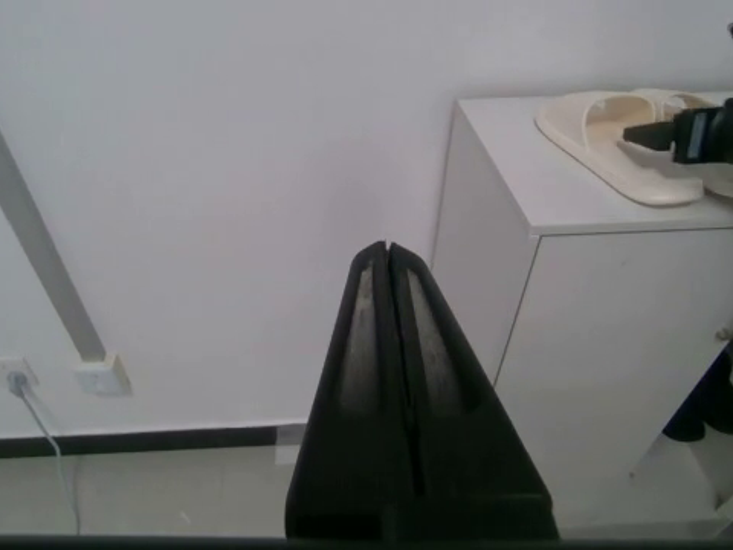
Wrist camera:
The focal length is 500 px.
Query: Do you think pixel (x=377, y=46) or pixel (x=122, y=439) is closer to the camera?
Result: Pixel (x=377, y=46).
Query: What depth would a depth sensor at the camera report for pixel (x=237, y=208)?
Result: 68.4 cm.
Query: What is the distance between the camera and pixel (x=327, y=89)?
Result: 59.6 cm.
Query: Which is nearer to the camera, would you say: pixel (x=220, y=433) or pixel (x=12, y=367)?
Result: Pixel (x=12, y=367).
Query: depth of pixel (x=69, y=523)
Result: 93.3 cm.
